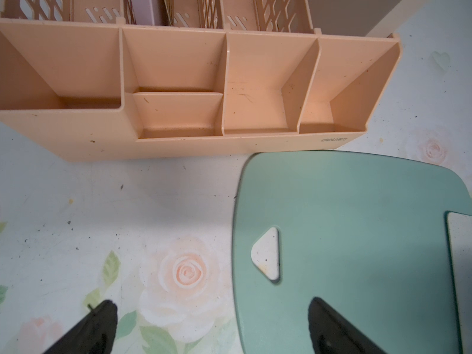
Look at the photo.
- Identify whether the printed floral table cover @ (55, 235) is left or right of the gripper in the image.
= left
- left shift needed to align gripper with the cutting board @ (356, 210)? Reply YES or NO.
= NO.
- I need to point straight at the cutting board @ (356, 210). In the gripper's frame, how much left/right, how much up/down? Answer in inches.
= 7.2 right and 2.2 down
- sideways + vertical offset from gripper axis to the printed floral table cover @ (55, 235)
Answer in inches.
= 6.2 left and 1.7 down
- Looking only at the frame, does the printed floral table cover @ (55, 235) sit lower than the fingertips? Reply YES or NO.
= NO.
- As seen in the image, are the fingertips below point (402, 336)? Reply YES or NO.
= NO.
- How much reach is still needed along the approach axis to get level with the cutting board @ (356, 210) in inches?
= 5.8
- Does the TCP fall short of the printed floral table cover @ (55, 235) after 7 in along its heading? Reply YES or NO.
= NO.
